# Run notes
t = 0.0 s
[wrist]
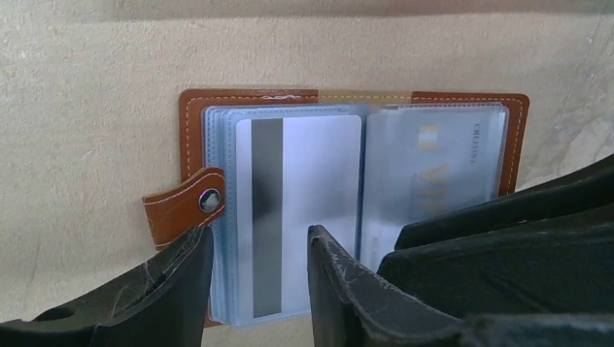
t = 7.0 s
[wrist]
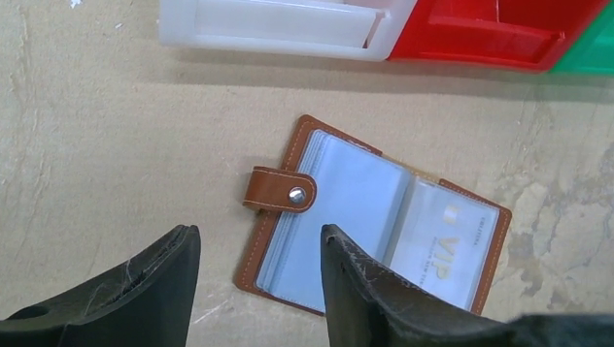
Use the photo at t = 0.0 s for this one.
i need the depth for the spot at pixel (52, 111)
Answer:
The spot at pixel (52, 111) sits 14.3cm from the camera.
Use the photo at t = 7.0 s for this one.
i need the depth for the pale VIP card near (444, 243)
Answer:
The estimated depth of the pale VIP card near (444, 243) from the camera is 26.2cm.
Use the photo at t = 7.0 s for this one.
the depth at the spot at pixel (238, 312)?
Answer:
In camera coordinates, the spot at pixel (238, 312) has a depth of 22.7cm.
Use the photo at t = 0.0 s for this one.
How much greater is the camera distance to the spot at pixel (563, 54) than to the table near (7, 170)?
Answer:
Relative to the camera, the spot at pixel (563, 54) is deeper than the table near (7, 170) by 8.6cm.
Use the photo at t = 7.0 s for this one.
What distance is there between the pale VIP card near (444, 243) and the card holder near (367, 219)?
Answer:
As the crow flies, the pale VIP card near (444, 243) to the card holder near (367, 219) is 5.5cm.
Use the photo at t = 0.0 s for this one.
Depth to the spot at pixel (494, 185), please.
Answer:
The range from the camera to the spot at pixel (494, 185) is 21.0cm.
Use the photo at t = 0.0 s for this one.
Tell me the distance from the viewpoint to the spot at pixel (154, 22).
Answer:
Looking through the camera, the spot at pixel (154, 22) is about 14.9cm away.
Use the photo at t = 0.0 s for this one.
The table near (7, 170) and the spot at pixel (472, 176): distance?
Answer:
From the table near (7, 170) to the spot at pixel (472, 176) it is 19.5cm.
